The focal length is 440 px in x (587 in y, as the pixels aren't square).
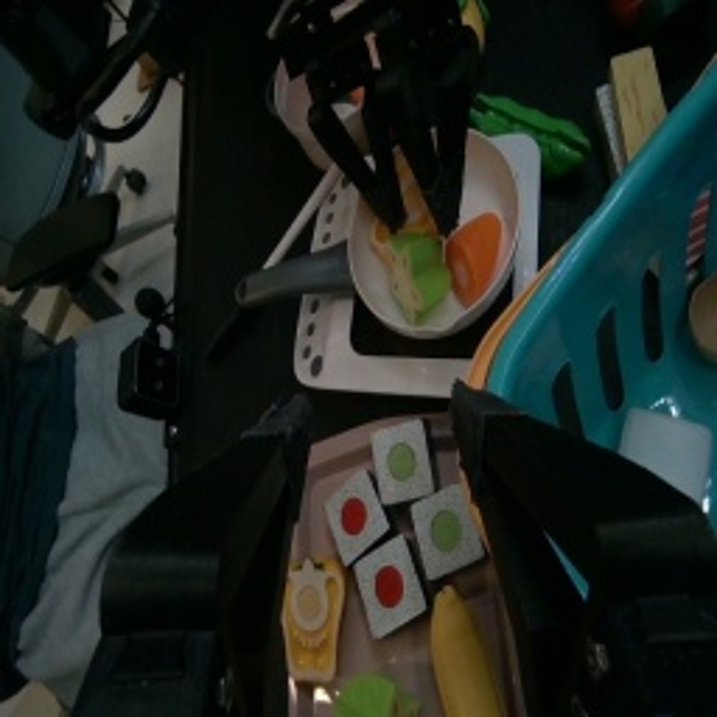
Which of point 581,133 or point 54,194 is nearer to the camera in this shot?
point 581,133

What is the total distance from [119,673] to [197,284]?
1.438 ft

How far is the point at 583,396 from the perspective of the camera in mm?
242

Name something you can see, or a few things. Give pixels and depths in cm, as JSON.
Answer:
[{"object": "yellow banana", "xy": [463, 651], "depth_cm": 24.1}]

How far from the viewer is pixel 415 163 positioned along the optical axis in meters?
0.26

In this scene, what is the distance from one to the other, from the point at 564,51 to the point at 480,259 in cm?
19.9

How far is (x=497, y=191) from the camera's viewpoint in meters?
0.30

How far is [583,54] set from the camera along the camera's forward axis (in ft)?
1.19

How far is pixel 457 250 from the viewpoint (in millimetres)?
288

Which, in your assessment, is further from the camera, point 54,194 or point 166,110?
point 166,110

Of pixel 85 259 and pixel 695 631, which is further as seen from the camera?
pixel 85 259

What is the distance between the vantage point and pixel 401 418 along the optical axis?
0.32 metres

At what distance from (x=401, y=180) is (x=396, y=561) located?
19.3cm

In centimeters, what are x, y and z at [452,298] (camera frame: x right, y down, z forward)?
(6.2, -3.6, 29.6)

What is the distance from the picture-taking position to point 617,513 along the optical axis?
2.93 inches

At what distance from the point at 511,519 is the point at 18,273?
0.97 m

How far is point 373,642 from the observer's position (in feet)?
0.94

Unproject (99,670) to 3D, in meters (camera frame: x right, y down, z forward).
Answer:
(-0.040, 0.035, 0.067)
